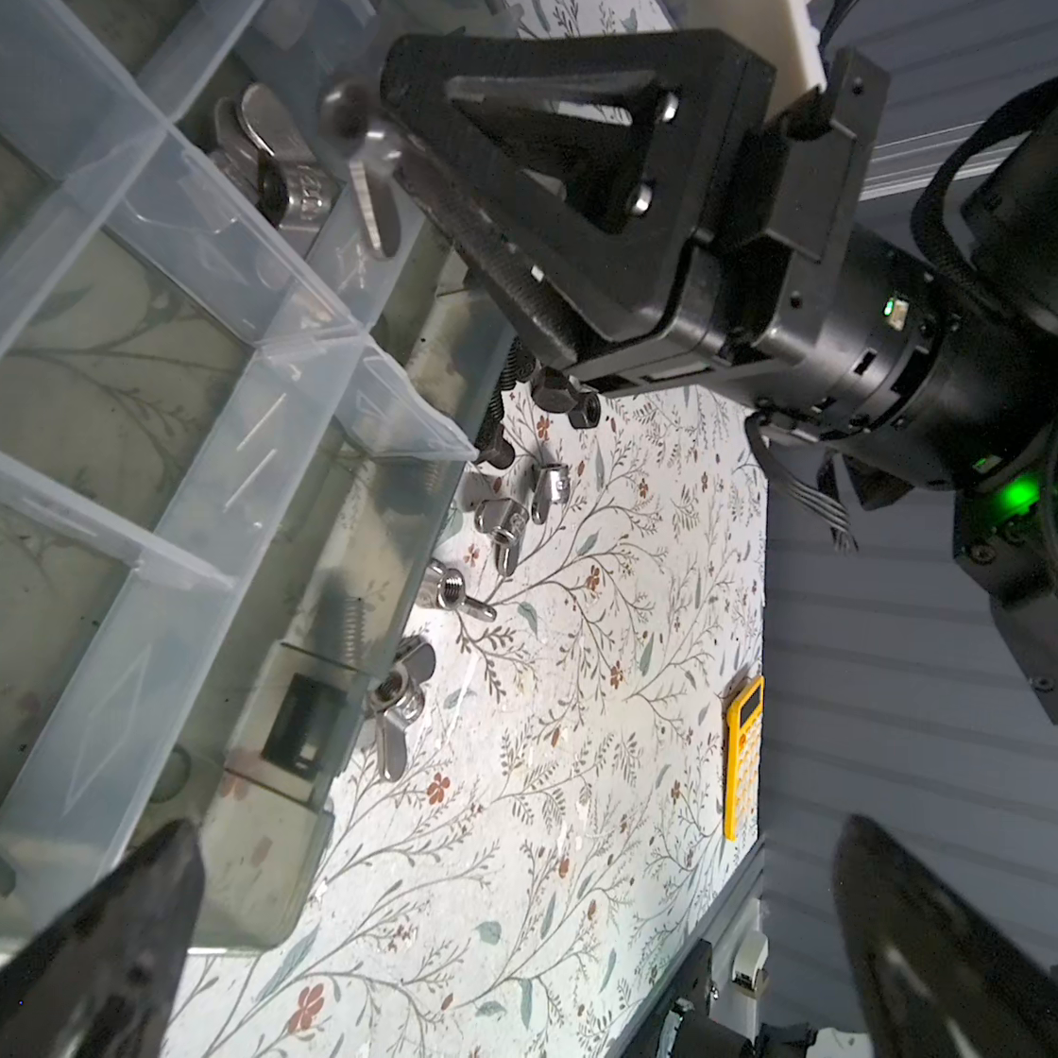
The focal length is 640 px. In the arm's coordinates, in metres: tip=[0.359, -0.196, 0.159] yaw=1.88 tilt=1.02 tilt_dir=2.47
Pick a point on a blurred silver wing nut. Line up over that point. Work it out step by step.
Blurred silver wing nut: at (370, 171)
Going straight down, the gripper lands at: (94, 697)
Error right in the image ~ 0.033 m
Error up in the image ~ 0.130 m
Image right, in the arm's axes = (cos(yaw), sin(yaw)) = (cos(1.88), sin(1.88)) = (-0.304, 0.953)
Image up, in the arm's axes = (-sin(yaw), cos(yaw)) = (-0.953, -0.304)
Move = error right * image right + error up * image up = 0.033 * (-0.304, 0.953) + 0.130 * (-0.953, -0.304) = (-0.134, -0.008) m
Target = tip + move = (0.359, -0.196) + (-0.134, -0.008) = (0.225, -0.204) m
Distance to move = sqrt((-0.134)**2 + (-0.008)**2) = 0.134 m
Lined up already (within 0.02 m)? 0.134 >= 0.02, so no
